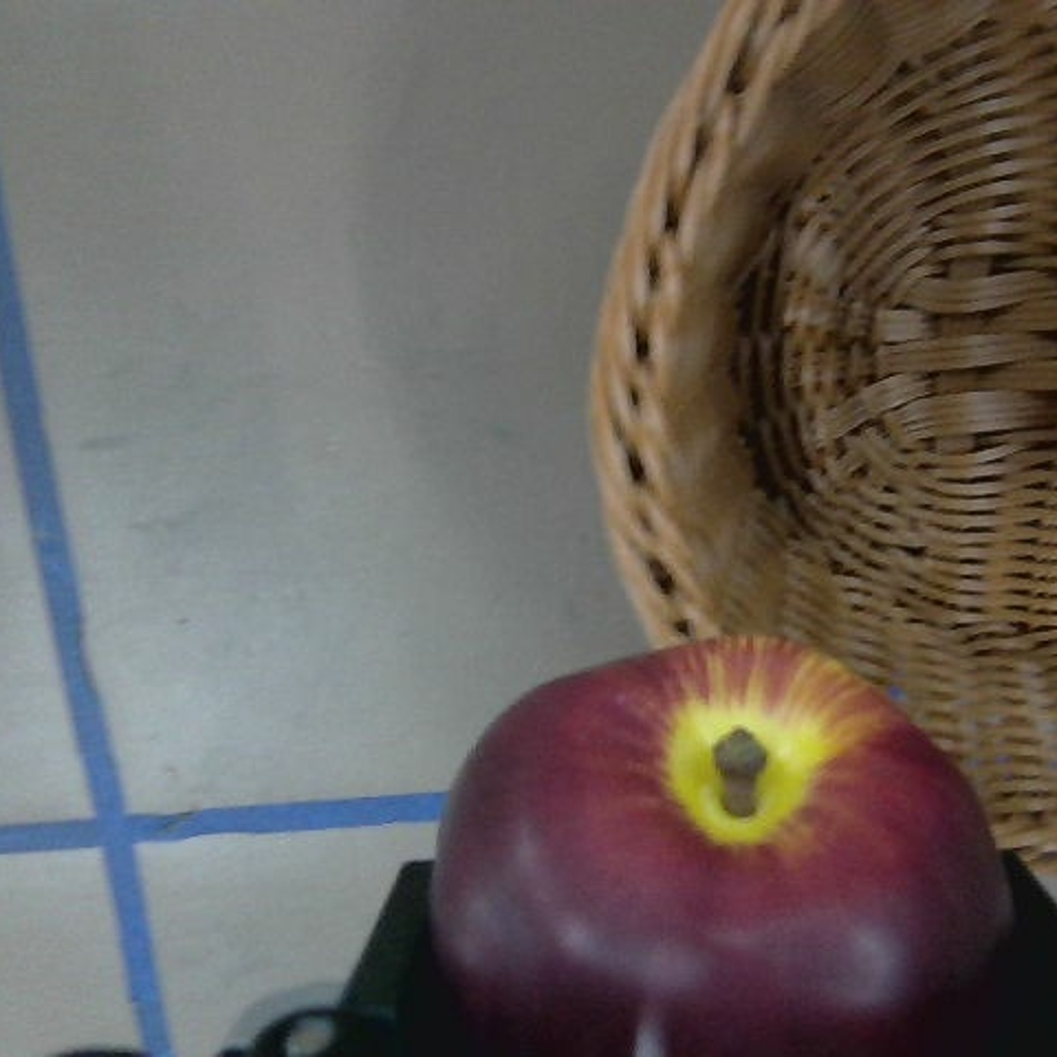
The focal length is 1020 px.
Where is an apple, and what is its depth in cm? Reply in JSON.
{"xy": [710, 853], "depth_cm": 12.1}
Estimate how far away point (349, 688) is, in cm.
30.1
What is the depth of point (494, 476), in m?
0.285
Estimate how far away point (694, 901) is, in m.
0.116
